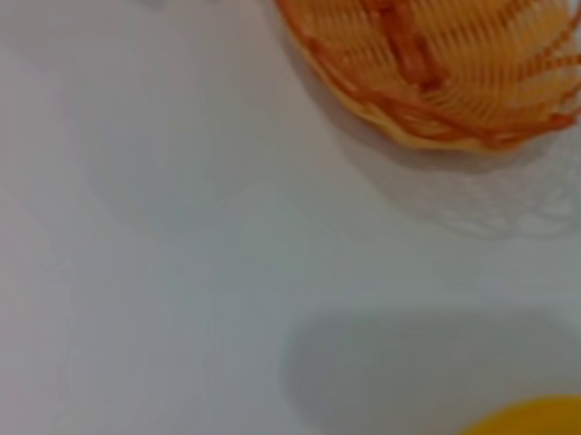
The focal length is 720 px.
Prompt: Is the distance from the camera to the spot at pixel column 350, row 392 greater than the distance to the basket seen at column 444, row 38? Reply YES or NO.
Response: NO

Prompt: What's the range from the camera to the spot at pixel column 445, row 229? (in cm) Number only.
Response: 27.1

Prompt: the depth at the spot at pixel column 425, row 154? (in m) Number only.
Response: 0.286

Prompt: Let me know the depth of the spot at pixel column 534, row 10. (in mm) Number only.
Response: 306

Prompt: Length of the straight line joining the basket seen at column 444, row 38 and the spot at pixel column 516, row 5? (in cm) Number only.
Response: 3.3

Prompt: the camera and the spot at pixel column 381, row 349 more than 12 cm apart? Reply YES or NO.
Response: YES

